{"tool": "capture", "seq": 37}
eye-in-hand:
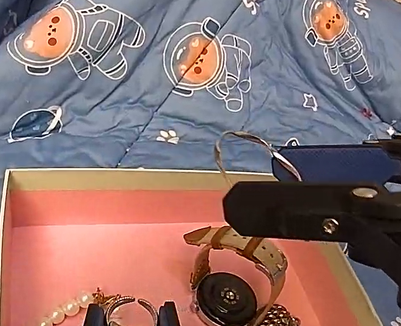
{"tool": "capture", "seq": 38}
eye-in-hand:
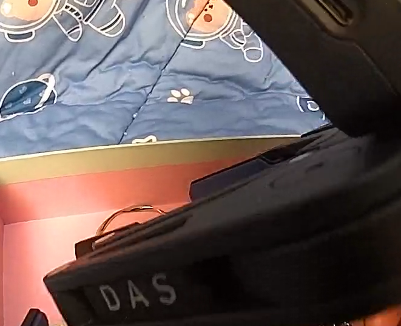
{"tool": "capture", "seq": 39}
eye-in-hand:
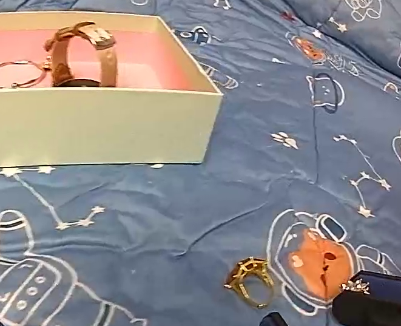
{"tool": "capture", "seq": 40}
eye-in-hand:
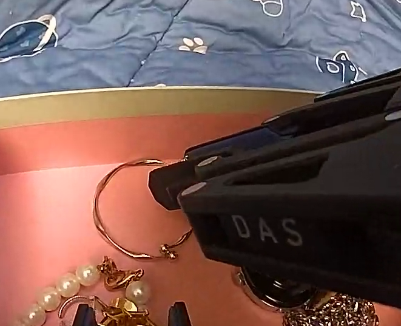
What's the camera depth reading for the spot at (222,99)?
~17.3cm.
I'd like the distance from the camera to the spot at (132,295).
~13.6cm.
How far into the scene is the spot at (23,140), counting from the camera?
~15.3cm.
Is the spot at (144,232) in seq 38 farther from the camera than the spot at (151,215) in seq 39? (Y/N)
N.
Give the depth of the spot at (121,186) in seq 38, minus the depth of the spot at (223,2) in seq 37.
-16.0cm.
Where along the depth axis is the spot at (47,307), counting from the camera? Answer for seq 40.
~12.6cm.
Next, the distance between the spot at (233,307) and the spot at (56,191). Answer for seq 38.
~14.9cm.
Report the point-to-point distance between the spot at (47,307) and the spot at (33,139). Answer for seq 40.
~7.5cm.
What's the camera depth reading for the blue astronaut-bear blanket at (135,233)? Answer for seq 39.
~17.2cm.
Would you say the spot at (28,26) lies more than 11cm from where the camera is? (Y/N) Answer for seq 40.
Y.
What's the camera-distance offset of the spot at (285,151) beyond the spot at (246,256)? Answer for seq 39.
~9.3cm.
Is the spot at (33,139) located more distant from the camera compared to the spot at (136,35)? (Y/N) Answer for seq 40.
N.
